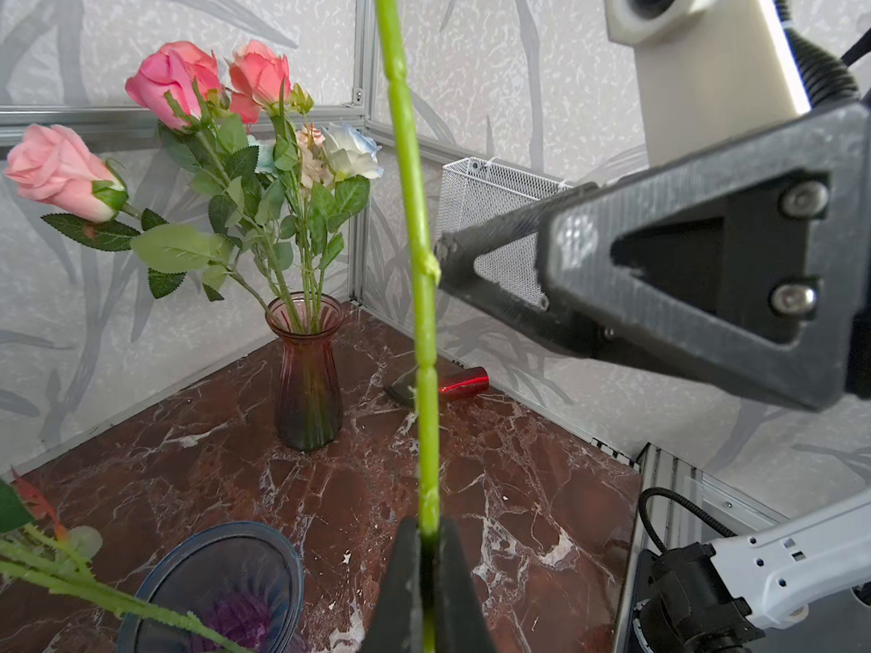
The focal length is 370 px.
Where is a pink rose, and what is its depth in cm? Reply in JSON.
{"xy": [55, 170], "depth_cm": 24.2}
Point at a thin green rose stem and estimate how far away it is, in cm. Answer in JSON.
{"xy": [131, 608], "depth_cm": 21.1}
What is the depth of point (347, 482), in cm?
54.6
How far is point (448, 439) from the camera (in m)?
0.635
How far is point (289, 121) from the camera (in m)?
0.427
